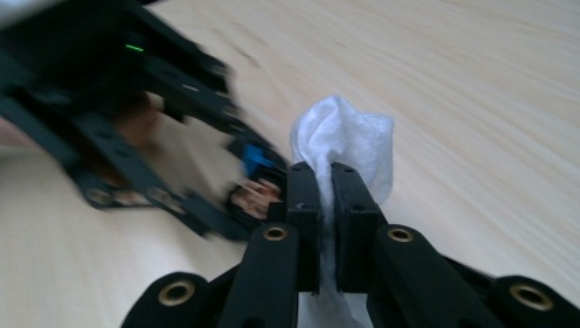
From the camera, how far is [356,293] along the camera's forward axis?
0.076 m

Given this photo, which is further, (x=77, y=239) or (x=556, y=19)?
(x=556, y=19)

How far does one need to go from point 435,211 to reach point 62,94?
199mm

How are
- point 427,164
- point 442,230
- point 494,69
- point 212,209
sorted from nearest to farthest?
point 212,209, point 442,230, point 427,164, point 494,69

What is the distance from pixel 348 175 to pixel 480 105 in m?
0.198

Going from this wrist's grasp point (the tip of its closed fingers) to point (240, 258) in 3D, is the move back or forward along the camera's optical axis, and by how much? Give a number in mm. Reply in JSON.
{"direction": "forward", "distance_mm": 62}

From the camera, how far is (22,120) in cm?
11.3

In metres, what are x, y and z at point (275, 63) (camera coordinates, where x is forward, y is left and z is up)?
(0.283, 0.013, 0.096)

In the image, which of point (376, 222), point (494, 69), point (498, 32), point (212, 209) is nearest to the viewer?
point (376, 222)

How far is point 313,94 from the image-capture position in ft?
0.829

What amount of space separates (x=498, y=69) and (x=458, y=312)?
279 mm

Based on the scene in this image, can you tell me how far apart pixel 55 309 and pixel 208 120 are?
137 millimetres

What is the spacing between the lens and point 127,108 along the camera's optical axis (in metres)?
0.163

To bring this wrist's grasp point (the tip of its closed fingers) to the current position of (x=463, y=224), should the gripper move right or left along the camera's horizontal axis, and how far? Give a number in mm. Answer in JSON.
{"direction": "right", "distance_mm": 94}

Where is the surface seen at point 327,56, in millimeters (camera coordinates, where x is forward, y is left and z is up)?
(283, -36, 102)

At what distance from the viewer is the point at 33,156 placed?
0.237 meters

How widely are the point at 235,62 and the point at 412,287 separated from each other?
27.7cm

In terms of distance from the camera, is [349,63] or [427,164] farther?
[349,63]

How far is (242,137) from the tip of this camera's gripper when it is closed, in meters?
0.050

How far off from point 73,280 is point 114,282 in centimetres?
2.6

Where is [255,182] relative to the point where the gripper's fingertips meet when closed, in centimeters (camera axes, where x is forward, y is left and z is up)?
(1.9, 2.4, -0.2)

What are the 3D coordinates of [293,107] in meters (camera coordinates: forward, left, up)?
(0.246, -0.003, 0.047)

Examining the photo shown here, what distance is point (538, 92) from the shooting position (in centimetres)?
23.4

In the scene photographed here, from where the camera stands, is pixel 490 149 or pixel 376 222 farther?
pixel 490 149

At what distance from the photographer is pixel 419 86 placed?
0.248 m

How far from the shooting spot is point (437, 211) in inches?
7.14

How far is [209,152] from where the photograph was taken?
22.5cm
